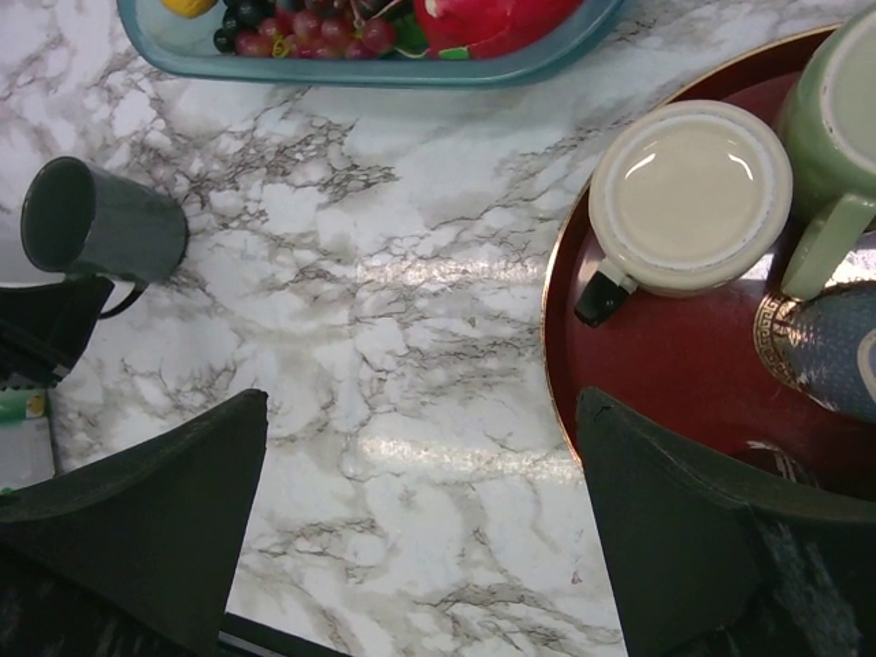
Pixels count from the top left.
The plate seen at (679, 359) should sit in the middle of the final image. Adding canvas is not allowed, only trimming: which side, left or right?
Left.
If a hook dragged the teal fruit basket seen at (174, 44) horizontally until it lined up with the picture's centre, would it move right or left?
Right.
